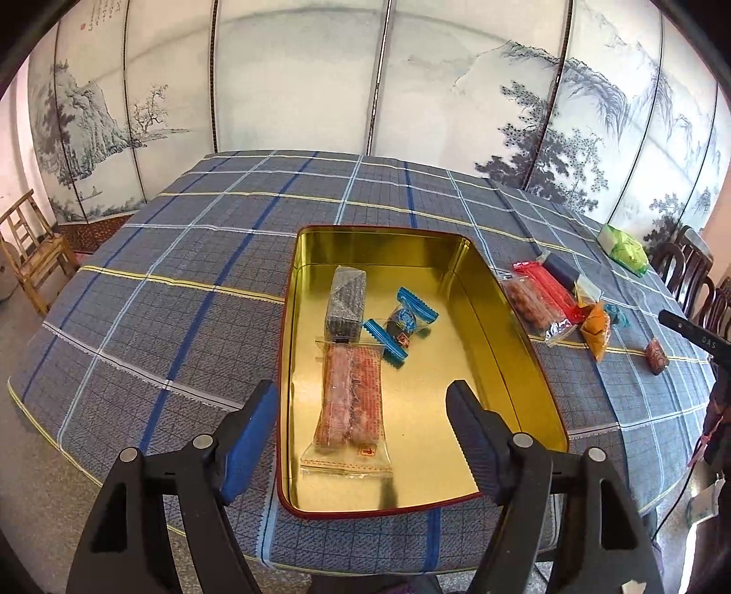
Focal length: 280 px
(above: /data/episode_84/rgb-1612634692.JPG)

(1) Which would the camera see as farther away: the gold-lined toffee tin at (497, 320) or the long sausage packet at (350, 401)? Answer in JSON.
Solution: {"value": "gold-lined toffee tin"}
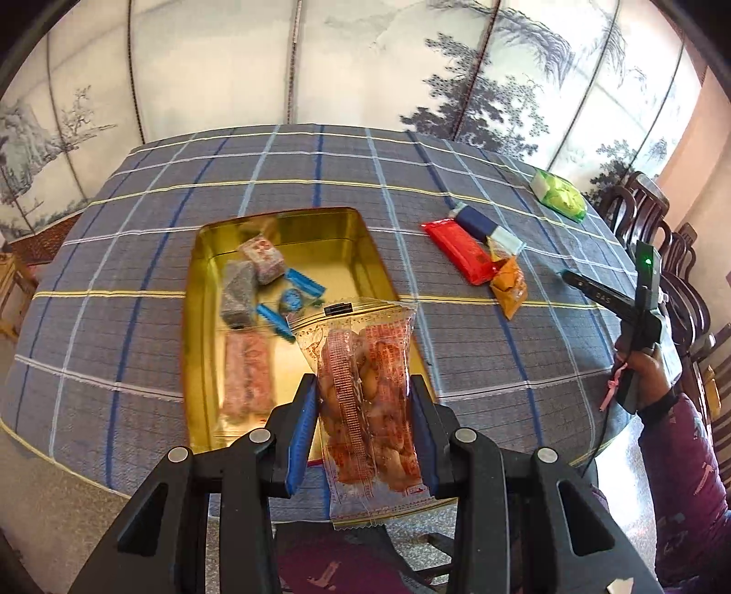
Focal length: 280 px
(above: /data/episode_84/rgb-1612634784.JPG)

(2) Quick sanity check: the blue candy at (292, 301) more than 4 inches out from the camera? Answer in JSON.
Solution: {"value": true}
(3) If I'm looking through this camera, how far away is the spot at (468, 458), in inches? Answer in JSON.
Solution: {"value_in": 2.7}
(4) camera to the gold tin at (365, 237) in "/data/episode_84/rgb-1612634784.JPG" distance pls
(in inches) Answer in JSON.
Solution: {"value_in": 10.9}
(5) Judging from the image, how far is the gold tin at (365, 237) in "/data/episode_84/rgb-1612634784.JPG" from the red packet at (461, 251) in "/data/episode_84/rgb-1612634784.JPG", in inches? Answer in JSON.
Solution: {"value_in": 5.3}
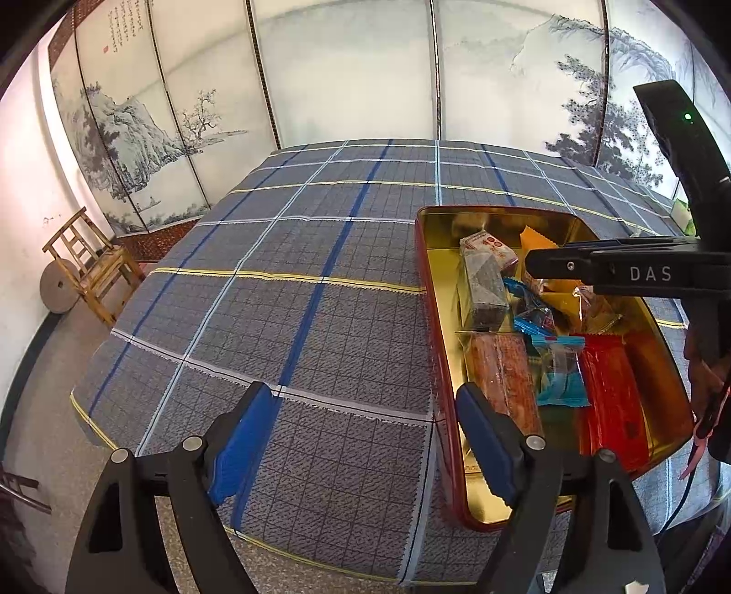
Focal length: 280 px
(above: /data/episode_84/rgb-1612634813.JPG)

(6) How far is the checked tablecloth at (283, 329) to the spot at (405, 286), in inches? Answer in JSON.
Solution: {"value_in": 4.2}
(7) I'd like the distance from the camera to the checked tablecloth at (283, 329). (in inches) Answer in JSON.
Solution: {"value_in": 8.6}
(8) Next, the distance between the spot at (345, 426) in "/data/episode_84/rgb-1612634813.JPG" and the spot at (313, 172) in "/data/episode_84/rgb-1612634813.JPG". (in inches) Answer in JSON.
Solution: {"value_in": 17.3}
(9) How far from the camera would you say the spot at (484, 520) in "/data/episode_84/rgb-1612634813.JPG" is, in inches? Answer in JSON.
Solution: {"value_in": 4.4}
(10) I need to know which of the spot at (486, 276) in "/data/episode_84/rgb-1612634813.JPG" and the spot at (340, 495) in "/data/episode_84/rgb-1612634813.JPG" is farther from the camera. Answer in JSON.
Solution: {"value": "spot at (486, 276) in \"/data/episode_84/rgb-1612634813.JPG\""}
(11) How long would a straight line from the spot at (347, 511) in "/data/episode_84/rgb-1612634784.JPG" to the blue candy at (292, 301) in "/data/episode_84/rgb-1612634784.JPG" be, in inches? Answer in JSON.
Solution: {"value_in": 7.1}
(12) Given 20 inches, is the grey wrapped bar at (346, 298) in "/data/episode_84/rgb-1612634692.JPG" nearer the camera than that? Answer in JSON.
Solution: {"value": true}
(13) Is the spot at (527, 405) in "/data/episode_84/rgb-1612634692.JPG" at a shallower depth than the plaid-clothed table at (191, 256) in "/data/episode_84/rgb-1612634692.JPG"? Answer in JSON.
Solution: {"value": true}
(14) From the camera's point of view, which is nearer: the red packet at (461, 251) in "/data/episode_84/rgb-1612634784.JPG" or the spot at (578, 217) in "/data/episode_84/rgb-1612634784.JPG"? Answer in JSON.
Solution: {"value": "red packet at (461, 251) in \"/data/episode_84/rgb-1612634784.JPG\""}
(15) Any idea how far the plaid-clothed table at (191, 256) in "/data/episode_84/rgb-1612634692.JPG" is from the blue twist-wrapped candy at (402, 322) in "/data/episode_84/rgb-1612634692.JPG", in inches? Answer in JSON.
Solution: {"value_in": 10.0}
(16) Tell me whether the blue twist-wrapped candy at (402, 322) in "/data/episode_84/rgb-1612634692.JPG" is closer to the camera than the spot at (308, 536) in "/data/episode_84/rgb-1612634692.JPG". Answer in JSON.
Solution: {"value": false}
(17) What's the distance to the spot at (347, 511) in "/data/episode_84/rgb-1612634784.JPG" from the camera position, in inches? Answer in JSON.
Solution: {"value_in": 4.2}
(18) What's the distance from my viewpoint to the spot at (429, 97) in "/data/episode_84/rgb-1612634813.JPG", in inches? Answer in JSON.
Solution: {"value_in": 22.5}
